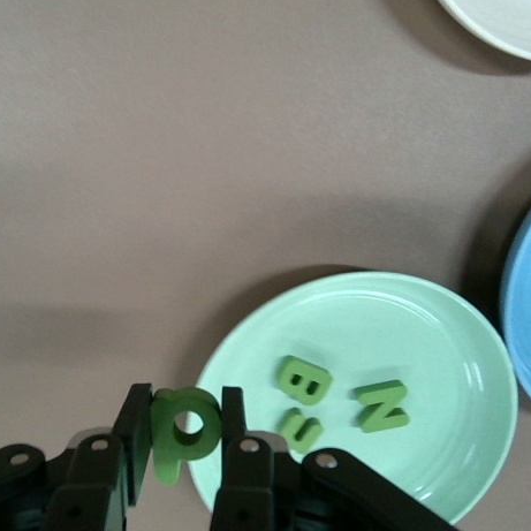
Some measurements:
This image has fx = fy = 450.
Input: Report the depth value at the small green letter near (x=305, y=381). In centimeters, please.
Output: Approximately 26.7 cm.
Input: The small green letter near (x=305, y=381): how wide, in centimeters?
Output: Approximately 3.2 cm.
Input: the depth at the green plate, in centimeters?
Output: Approximately 26.9 cm.
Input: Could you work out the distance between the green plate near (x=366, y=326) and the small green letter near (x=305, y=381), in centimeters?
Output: Approximately 5.0 cm.
